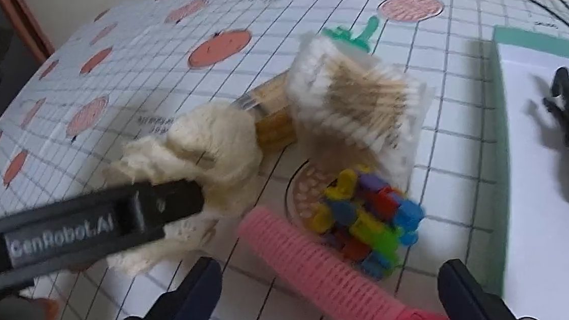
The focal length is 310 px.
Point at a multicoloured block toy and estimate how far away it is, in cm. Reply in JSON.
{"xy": [365, 218], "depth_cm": 12.0}
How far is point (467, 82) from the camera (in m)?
0.20
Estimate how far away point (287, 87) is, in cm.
15.5
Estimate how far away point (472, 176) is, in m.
0.16
